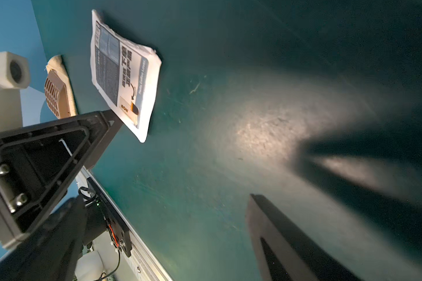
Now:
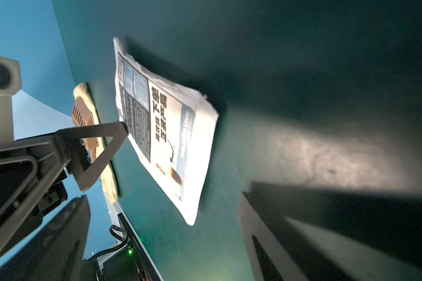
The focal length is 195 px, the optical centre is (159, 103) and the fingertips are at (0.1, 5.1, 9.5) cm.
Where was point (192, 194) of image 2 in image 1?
[144, 120]
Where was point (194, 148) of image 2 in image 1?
[147, 85]
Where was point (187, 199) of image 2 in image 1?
[141, 125]
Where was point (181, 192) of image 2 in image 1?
[137, 121]
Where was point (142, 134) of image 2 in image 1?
[111, 84]
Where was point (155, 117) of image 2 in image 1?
[122, 69]
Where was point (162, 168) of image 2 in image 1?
[125, 107]
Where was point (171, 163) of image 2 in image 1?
[132, 100]
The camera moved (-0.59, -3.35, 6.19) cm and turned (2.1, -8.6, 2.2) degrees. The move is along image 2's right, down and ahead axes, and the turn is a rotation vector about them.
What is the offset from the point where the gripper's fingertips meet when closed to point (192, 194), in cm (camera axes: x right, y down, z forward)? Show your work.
In image 1: (144, 120)
Lens distortion: small, but non-square pixels can throw off triangulation
Estimated depth ≈ 12.7 cm
Right of the camera ≈ 2.1 cm
Down from the camera ≈ 5.5 cm
From the fingertips = (right, down, depth) - fingertips = (2.1, 5.5, 12.7) - (0.1, 5.1, 9.5) = (2.0, 0.4, 3.2) cm
Between the fingers? no
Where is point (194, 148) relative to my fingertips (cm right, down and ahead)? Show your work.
In image 1: (147, 85)
Lens distortion: small, but non-square pixels can throw off triangulation
Estimated depth ≈ 11.3 cm
Right of the camera ≈ 2.0 cm
Down from the camera ≈ 2.4 cm
From the fingertips = (right, down, depth) - fingertips = (2.0, 2.4, 11.3) - (0.1, 5.1, 9.5) = (1.9, -2.7, 1.8) cm
Between the fingers? no
